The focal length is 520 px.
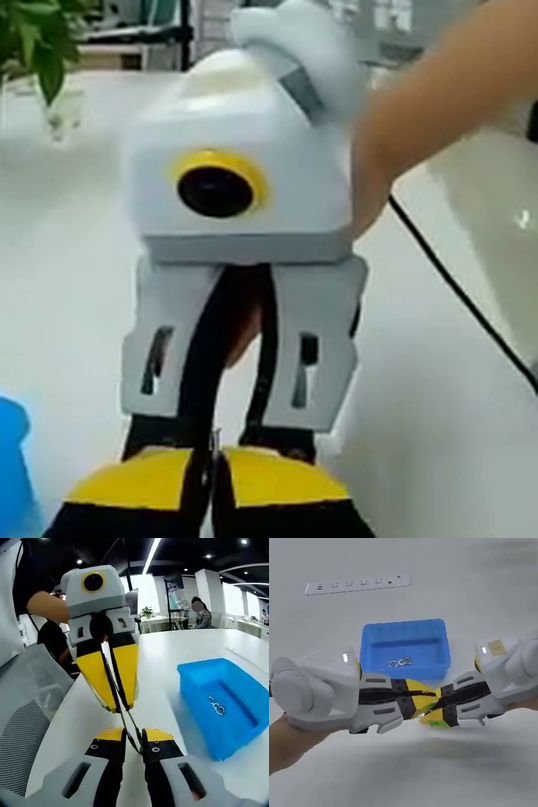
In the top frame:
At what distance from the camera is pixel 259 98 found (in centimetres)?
14.0

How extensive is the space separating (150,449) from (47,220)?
0.378 meters

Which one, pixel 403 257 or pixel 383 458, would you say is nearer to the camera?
pixel 383 458

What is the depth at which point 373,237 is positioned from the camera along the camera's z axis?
49.9cm

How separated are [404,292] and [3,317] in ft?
1.000

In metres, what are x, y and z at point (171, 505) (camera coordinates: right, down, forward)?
(-0.017, 0.044, 0.086)

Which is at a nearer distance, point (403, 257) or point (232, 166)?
point (232, 166)

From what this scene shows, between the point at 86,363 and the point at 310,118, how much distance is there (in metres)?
0.213

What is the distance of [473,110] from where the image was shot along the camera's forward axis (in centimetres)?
23.4

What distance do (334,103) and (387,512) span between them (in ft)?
0.591

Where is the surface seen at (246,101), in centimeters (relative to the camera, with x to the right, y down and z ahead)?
(-0.6, -4.7, 14.0)

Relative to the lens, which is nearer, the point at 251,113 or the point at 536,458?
the point at 251,113

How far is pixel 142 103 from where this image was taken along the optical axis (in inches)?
42.63

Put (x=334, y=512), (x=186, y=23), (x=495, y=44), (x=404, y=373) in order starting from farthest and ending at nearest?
(x=186, y=23) > (x=404, y=373) > (x=495, y=44) > (x=334, y=512)

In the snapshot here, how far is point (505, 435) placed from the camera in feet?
0.865

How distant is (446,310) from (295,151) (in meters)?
0.280

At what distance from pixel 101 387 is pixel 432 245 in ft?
1.135

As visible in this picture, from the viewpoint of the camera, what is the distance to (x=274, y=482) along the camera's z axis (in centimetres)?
9.4

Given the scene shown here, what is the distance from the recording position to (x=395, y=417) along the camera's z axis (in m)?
0.277

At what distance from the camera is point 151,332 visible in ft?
0.593

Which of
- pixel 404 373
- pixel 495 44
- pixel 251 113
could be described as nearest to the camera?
pixel 251 113

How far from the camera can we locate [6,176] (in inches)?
22.83

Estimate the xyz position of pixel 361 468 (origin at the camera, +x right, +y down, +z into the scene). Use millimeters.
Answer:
(48, 100, 243)
